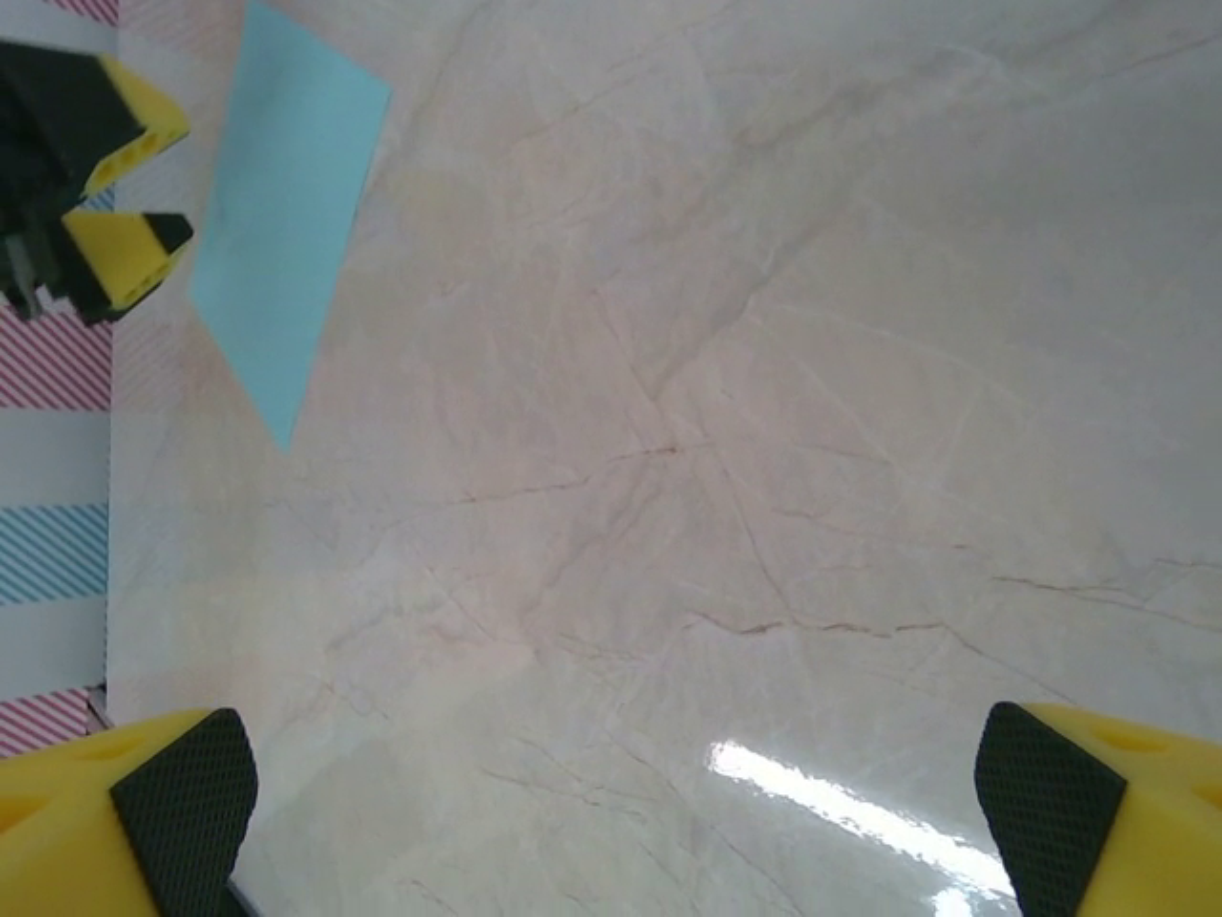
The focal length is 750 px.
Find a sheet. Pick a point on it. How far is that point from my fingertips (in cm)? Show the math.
Where the fingertips would meet: at (613, 744), depth ≈ 9.3 cm
Sheet: at (287, 211), depth ≈ 39.1 cm
Ahead = object depth - fingertip depth = 39.1 - 9.3 = 29.8 cm
Right of the fingertips ≈ -16.6 cm
Down from the fingertips ≈ -16.6 cm
Total distance = sqrt(ahead^2 + right^2 + down^2) = sqrt(29.8^2 + (-16.6)^2 + (-16.6)^2) = 37.9 cm
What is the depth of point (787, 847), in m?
0.186
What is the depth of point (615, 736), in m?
0.227
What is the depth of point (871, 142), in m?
0.170
